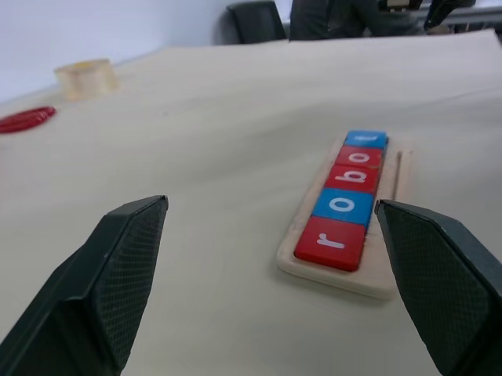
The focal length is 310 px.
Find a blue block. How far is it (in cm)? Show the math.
Position in the image: (365, 139)
Edges: (346, 137), (386, 140)
Apparent size = sqrt((386 - 346)^2 + (140 - 137)^2) = 40 px
True size ≈ 3.2 cm
Distance = focal length * true size / apparent size = 310 * 3.2 / 40 = 24.8 cm
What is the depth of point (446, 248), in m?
0.067
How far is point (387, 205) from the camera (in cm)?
9.6
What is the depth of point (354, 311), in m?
0.138
